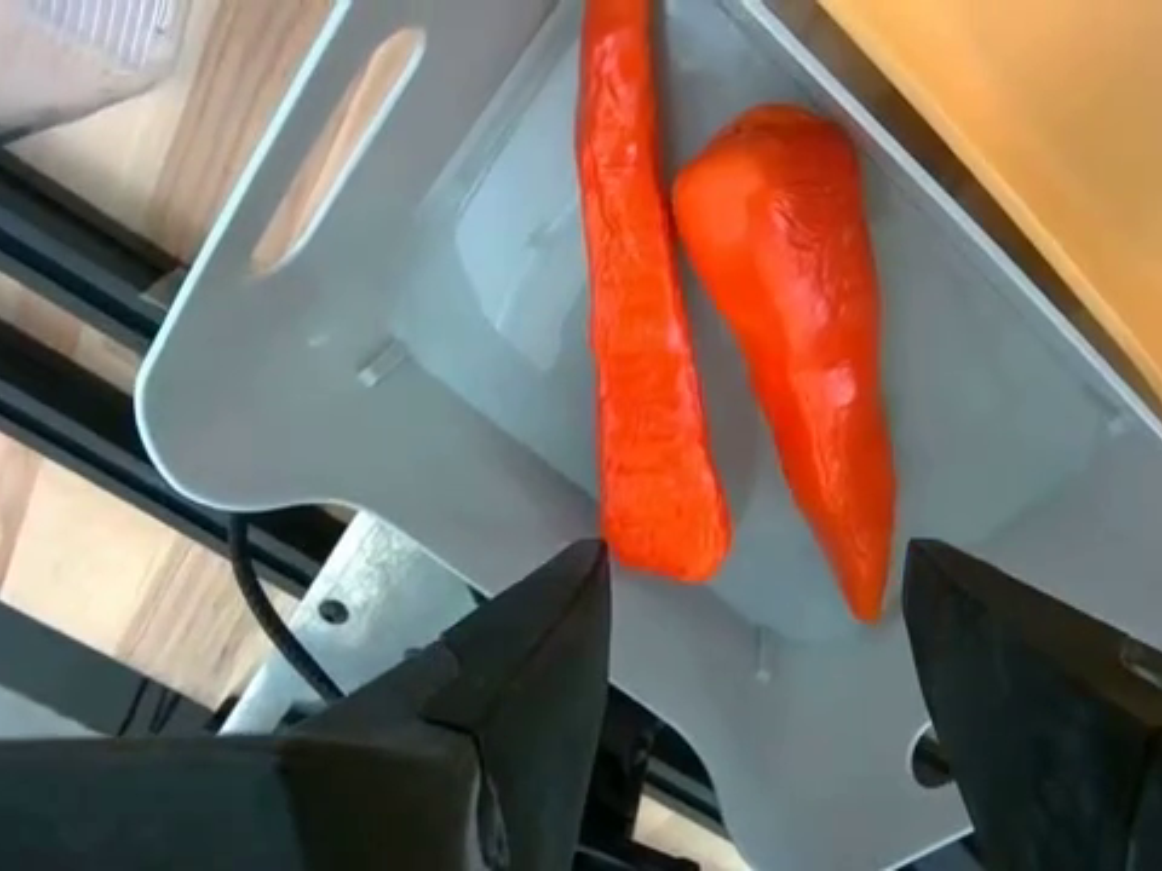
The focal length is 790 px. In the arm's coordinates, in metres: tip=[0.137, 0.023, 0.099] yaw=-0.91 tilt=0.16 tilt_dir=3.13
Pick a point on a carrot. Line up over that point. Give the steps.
Carrot: at (766, 192)
Going straight down, the gripper lands at: (766, 367)
Offset right in the image ≈ -0.002 m
Offset up in the image ≈ 0.040 m
Image right, in the arm's axes = (cos(yaw), sin(yaw)) = (cos(-0.91), sin(-0.91)) = (0.614, -0.790)
Image up, in the arm's axes = (-sin(yaw), cos(yaw)) = (0.790, 0.614)
Move = offset right × image right + offset up × image up = -0.002 × (0.614, -0.790) + 0.040 × (0.790, 0.614) = (0.030, 0.026) m
New position = tip + move = (0.137, 0.023) + (0.030, 0.026) = (0.167, 0.049) m
Length of the move = √(0.030² + 0.026²) = 0.040 m
Lined up before moving (within 0.02 m)? 0.040 ≥ 0.02, so no
